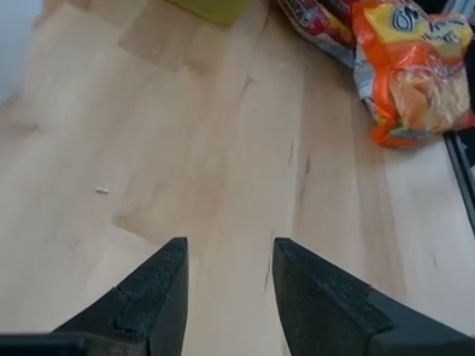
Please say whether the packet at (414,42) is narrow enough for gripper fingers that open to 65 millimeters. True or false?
false
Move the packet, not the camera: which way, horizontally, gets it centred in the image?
left
